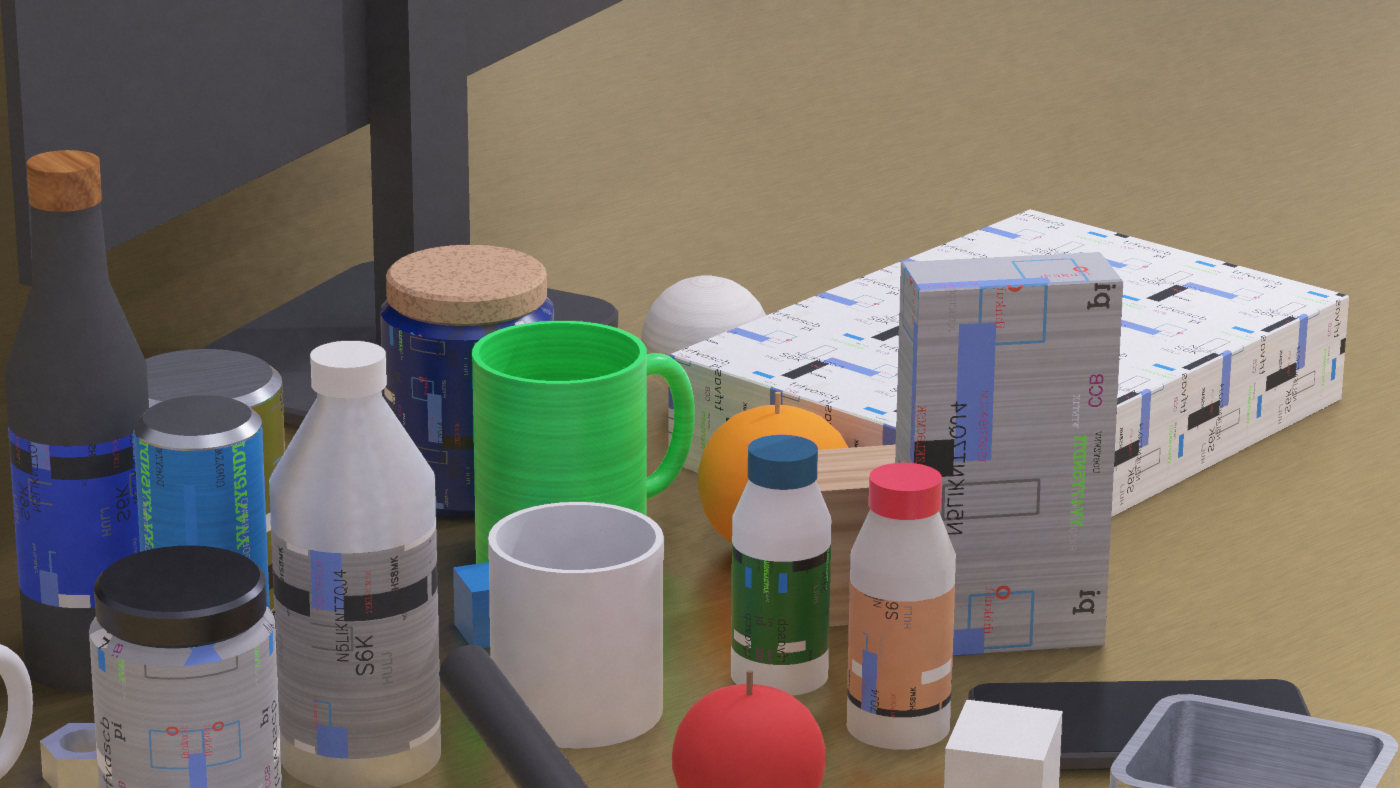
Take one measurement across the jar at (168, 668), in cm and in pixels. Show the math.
Real size ≈ 6.9 cm
Endpoints: (92, 672), (276, 664)
Size in pixels = √((276 - 92)² + (672 - 664)²) = 184 px
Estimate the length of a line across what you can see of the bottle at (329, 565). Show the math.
Real size ≈ 6.6 cm
Endpoints: (272, 567), (436, 562)
Size in pixels = √((436 - 272)² + (567 - 562)²) = 164 px
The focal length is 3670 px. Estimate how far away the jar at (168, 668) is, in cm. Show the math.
Distance from the camera = focal length · real size / size in pixels = 3670 · 6.9 / 184 = 137.6 cm
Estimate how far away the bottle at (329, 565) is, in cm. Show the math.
Distance from the camera = focal length · real size / size in pixels = 3670 · 6.6 / 164 = 147.7 cm
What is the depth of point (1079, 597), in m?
1.621
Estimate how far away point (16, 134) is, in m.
1.631
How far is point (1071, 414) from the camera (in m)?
1.588
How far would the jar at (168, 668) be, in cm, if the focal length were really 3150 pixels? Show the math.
Distance from the camera = focal length · real size / size in pixels = 3150 · 6.9 / 184 = 118.1 cm
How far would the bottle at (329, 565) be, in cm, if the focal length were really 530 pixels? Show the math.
Distance from the camera = focal length · real size / size in pixels = 530 · 6.6 / 164 = 21.3 cm
